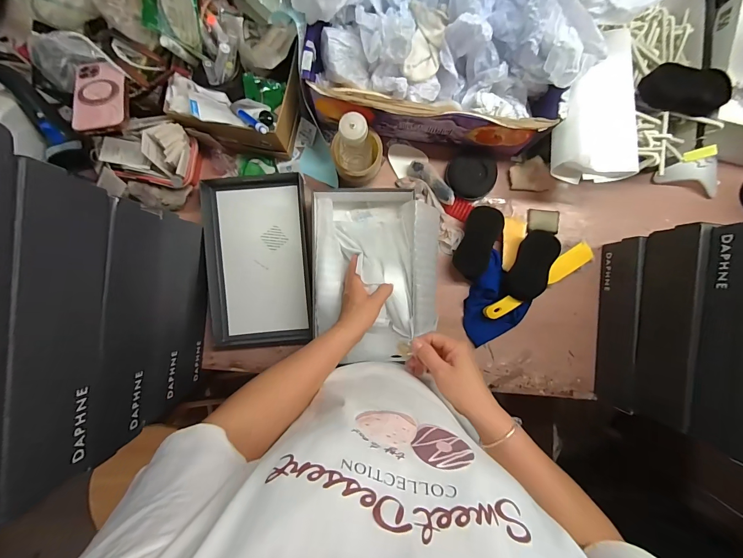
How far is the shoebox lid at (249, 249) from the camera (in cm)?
62.8
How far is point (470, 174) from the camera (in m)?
0.62
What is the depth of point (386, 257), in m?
0.54
